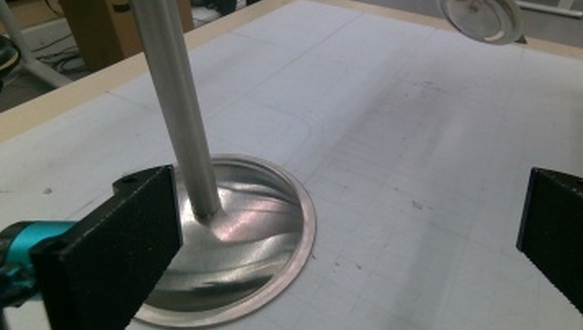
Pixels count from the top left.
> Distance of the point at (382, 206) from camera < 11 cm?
no
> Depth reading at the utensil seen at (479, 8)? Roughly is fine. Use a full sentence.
The estimated depth of the utensil seen at (479, 8) from the camera is 25 cm.
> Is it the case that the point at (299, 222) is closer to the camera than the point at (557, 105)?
yes
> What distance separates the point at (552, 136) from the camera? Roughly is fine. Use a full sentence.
In this image, the depth of the point at (552, 136) is roughly 33 cm.
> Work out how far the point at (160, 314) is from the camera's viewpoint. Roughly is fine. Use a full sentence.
The distance from the camera to the point at (160, 314) is 20 cm.
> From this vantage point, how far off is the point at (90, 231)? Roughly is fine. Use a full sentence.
The camera's distance to the point at (90, 231) comes out to 7 cm.
